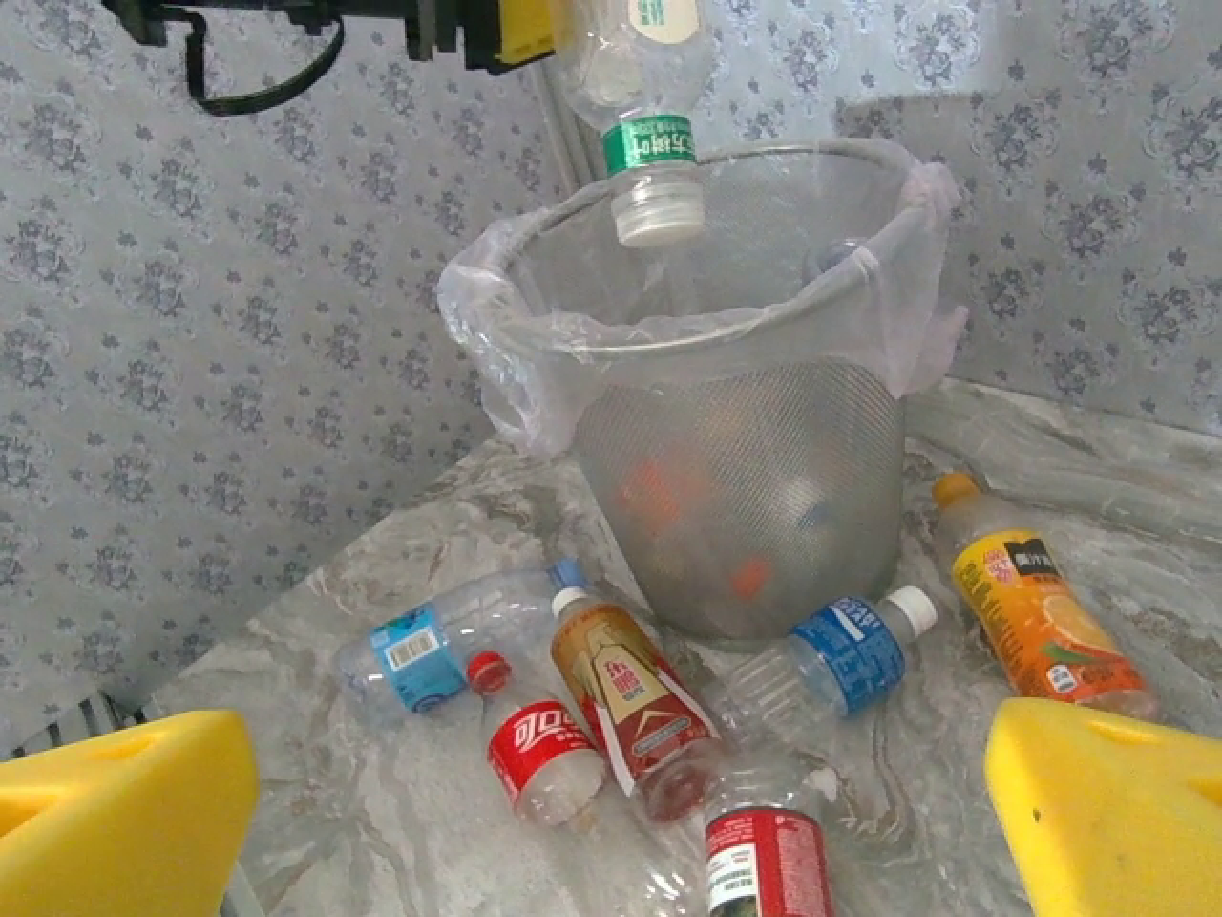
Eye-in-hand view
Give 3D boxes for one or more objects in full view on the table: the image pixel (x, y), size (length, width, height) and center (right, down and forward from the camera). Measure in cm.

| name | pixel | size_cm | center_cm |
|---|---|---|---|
| plastic bottle blue label | [862, 654] | [4.9, 4.6, 6.5] | [15.4, 13.2, 46.8] |
| plastic bottle blue label | [411, 650] | [4.9, 4.5, 7.0] | [-14.0, 16.0, 56.5] |

